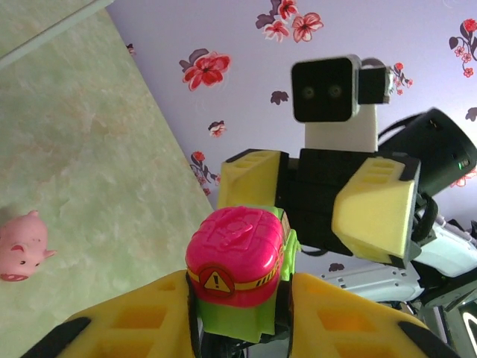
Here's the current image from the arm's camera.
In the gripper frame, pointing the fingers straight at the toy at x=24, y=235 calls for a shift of 15.9 cm left and 6.7 cm down.
